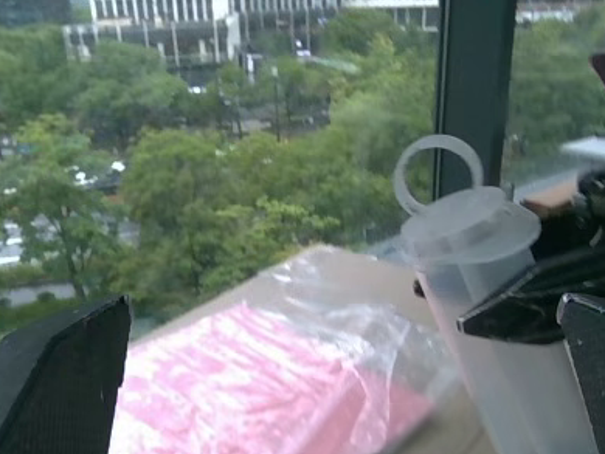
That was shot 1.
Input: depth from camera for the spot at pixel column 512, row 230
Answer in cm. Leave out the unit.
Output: 19.8
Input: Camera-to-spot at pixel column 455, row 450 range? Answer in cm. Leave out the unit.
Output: 47.9
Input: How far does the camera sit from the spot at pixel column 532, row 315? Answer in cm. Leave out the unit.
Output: 18.3
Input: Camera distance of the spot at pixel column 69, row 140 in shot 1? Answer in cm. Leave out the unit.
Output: 107.2
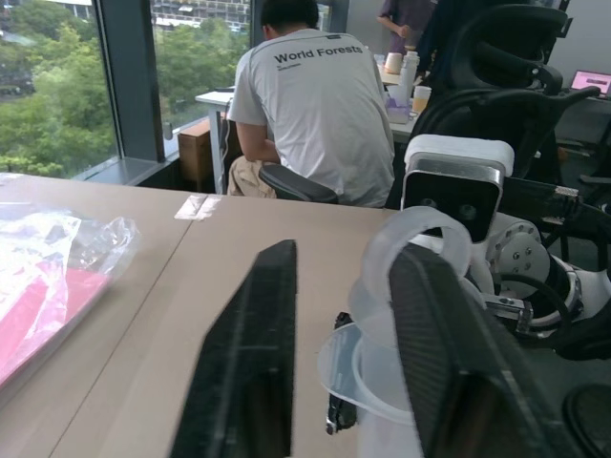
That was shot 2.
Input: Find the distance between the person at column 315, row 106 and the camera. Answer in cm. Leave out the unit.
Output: 97.9
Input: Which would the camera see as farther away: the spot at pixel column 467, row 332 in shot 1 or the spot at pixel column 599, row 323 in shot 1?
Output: spot at pixel column 467, row 332 in shot 1
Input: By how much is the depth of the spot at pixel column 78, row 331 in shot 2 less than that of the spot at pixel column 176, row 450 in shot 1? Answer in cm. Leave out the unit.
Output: 7.7
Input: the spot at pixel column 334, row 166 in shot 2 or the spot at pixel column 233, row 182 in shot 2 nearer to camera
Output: spot at pixel column 334, row 166 in shot 2
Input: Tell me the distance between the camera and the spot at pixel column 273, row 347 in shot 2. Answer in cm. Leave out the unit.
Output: 6.1
